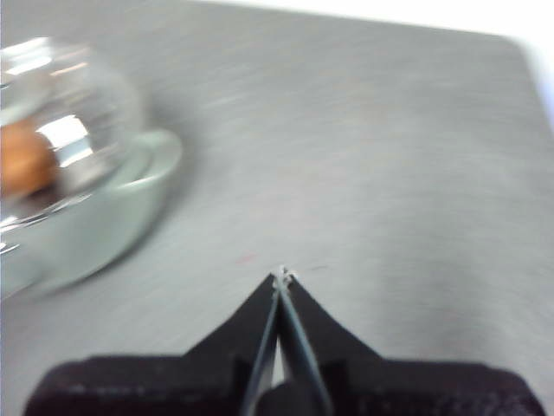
<question>How much distance separates the camera from the potato @ (x=24, y=160) (cm)? Roughly is fine. Just the number.</question>
<answer>38</answer>
<question>Estimate the camera's range to the spot at (x=305, y=229). I need it in cm. Roughly is fine. Just the number.</question>
<answer>49</answer>
<question>What depth does the camera see the spot at (x=28, y=293) at (cm)? Roughly is fine. Just the number.</question>
<answer>42</answer>
